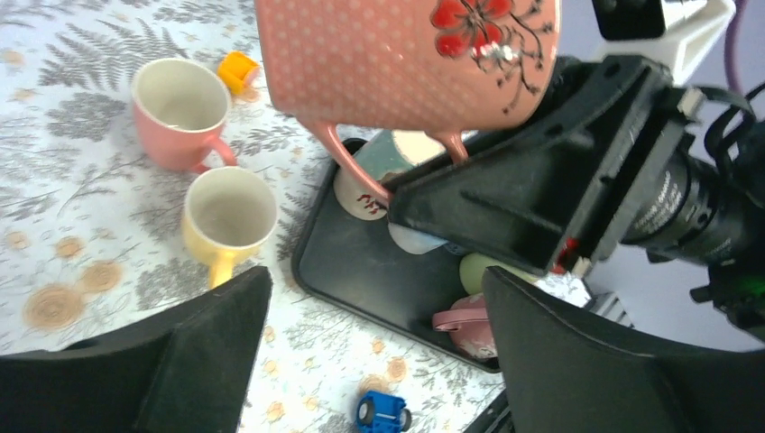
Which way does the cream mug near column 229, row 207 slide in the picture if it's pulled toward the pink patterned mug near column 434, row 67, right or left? right
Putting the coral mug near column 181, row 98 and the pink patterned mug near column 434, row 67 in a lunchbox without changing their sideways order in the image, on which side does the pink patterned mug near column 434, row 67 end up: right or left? right
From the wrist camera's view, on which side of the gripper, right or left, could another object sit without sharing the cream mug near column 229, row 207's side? right
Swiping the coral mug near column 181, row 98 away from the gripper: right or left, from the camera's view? left
